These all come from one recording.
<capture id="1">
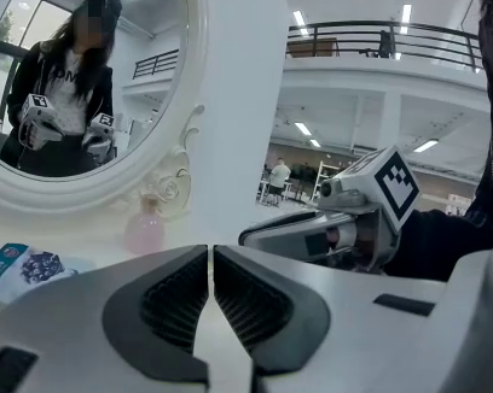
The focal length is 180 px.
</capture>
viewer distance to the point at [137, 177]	0.326 metres
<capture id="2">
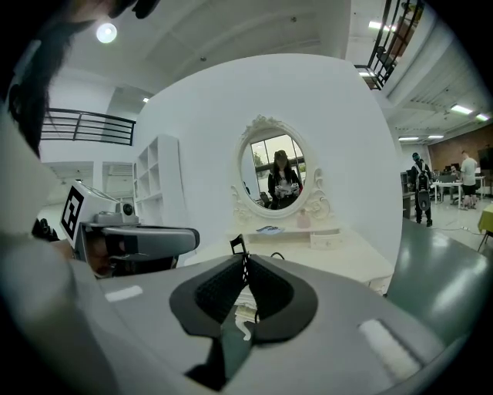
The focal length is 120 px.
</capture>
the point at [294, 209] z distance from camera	0.690 metres
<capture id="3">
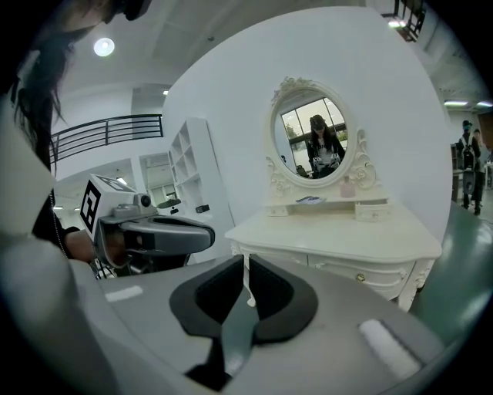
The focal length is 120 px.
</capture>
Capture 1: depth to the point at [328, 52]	2.361 metres
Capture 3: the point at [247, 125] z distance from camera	0.866 metres
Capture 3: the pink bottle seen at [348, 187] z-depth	0.462 metres
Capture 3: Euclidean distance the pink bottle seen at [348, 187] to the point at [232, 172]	0.974 metres
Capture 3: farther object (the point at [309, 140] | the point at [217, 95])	the point at [217, 95]
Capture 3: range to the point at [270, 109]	0.658 metres
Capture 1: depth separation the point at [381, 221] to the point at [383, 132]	1.915 metres
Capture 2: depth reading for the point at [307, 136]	0.623 metres
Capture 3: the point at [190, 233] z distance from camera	0.113 metres
